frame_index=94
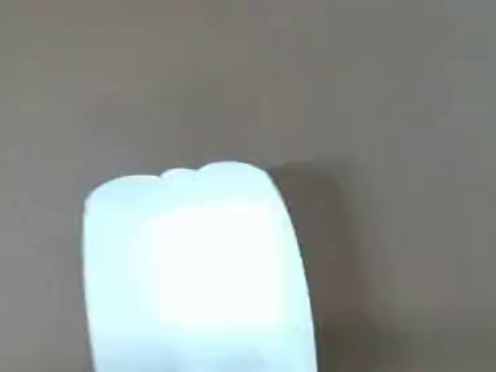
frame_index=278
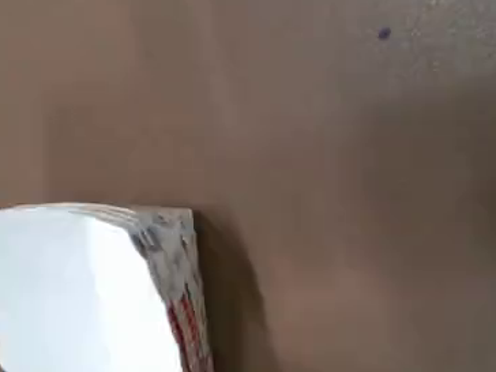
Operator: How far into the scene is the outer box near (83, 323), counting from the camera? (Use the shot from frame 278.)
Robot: 0.184 meters
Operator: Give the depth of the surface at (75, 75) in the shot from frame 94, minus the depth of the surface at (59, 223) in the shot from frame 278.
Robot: 0.137 meters
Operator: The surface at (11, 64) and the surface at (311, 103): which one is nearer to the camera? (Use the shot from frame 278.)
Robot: the surface at (311, 103)
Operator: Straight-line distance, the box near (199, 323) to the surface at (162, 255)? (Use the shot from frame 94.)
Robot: 0.038 meters
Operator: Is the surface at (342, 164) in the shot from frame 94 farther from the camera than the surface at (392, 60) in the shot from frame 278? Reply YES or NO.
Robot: YES
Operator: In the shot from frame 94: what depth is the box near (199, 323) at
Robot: 0.258 meters
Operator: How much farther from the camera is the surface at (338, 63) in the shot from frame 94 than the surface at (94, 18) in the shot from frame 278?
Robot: 0.077 meters
